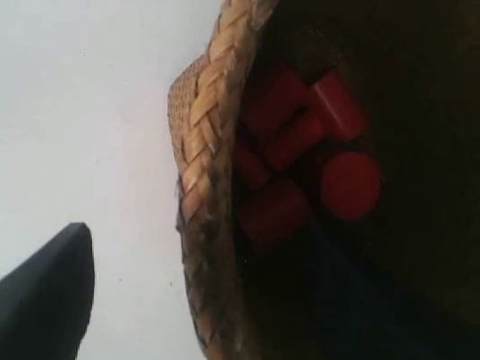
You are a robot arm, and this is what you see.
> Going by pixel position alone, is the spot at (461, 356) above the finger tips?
No.
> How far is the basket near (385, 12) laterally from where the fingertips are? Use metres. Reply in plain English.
The horizontal offset in the image from the tool tip to the basket near (385, 12) is 0.128 m right.
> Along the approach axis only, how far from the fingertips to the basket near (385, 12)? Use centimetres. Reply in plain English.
In the pointing direction, the distance still to close between the jaws and the basket near (385, 12) is 20.8 cm.
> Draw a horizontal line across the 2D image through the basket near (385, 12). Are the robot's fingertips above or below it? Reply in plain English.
The robot's fingertips appear below the basket near (385, 12) in the 2D image.
